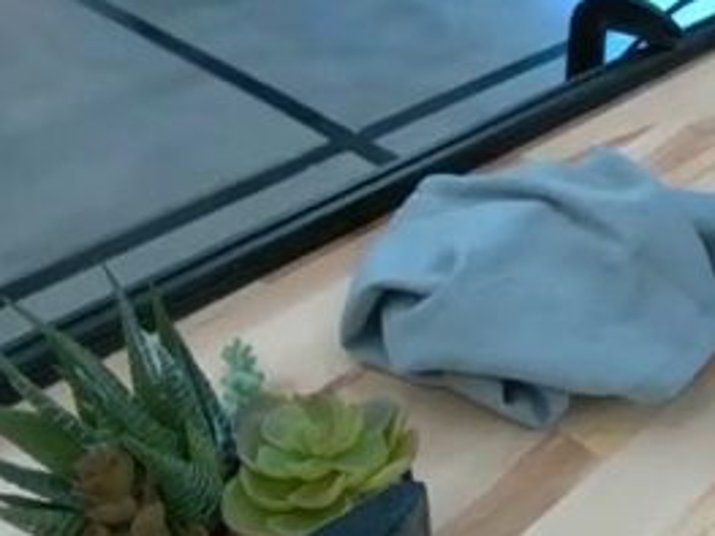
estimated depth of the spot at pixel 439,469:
390 mm.
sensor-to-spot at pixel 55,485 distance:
294 mm.
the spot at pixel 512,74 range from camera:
2736 mm.
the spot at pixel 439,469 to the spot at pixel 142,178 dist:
2121 mm.
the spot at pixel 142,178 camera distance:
2417 mm.
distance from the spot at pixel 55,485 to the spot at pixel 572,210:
262 mm.
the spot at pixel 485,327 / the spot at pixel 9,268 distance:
1930 mm.
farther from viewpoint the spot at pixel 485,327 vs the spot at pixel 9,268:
The spot at pixel 9,268.
